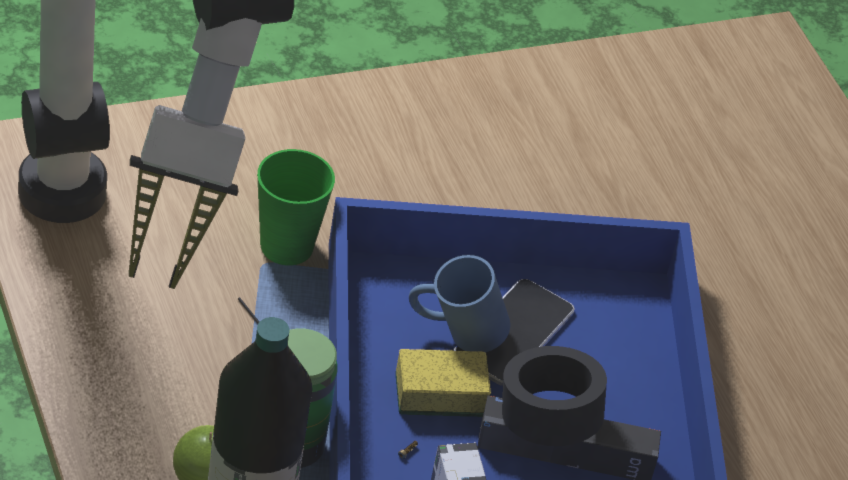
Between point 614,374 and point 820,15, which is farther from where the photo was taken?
point 820,15

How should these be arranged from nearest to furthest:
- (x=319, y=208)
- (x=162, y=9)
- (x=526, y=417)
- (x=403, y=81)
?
1. (x=526, y=417)
2. (x=319, y=208)
3. (x=403, y=81)
4. (x=162, y=9)

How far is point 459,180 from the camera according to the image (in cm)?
293.5

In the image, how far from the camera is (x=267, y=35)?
13.512ft

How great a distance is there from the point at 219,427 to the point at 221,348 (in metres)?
0.330

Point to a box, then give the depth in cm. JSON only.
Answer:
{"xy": [590, 454], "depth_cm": 262.8}

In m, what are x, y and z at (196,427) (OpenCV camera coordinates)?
(-0.231, 0.190, 2.549)

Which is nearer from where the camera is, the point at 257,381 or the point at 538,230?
the point at 257,381

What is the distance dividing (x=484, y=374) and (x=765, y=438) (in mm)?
316

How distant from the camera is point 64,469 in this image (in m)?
2.559

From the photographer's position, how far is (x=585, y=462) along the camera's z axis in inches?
103.85

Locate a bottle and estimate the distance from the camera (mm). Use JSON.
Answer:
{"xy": [261, 410], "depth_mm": 2332}

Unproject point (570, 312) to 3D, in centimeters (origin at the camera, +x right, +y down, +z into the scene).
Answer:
(16.3, 8.1, 279.4)

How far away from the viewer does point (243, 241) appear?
2819 millimetres

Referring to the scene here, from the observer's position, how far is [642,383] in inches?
108.04

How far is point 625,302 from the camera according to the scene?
2827 millimetres

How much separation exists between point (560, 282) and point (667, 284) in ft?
0.408

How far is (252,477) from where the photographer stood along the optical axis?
2394 millimetres

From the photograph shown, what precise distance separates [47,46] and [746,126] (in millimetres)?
895
